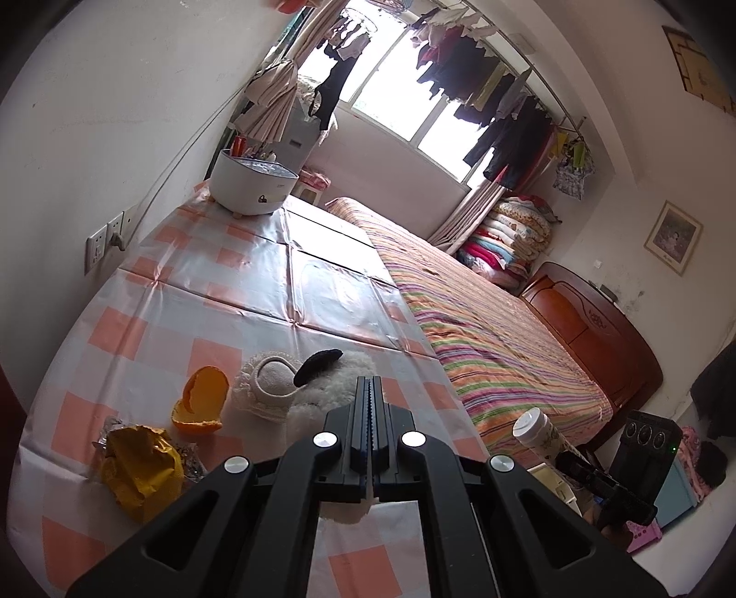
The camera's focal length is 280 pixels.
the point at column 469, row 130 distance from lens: 8 feet.
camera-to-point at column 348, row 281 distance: 2 feet.
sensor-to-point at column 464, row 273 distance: 5 feet.
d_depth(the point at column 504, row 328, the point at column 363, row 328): 2 feet.
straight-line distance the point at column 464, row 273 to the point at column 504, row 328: 2 feet.
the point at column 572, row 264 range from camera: 7 feet.
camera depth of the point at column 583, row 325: 6 feet.
